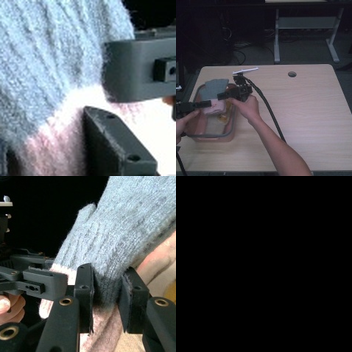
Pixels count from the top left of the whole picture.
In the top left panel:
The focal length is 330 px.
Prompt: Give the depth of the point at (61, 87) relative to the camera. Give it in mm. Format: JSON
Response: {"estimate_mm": 96}

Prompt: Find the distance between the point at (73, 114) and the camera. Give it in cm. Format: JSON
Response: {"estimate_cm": 9.6}

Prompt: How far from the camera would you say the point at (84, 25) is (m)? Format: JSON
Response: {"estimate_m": 0.111}

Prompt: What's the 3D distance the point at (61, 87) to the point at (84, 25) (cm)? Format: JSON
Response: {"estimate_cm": 2.6}

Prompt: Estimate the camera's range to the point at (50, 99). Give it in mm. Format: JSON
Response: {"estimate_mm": 91}

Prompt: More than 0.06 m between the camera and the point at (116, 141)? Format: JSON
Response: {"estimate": true}

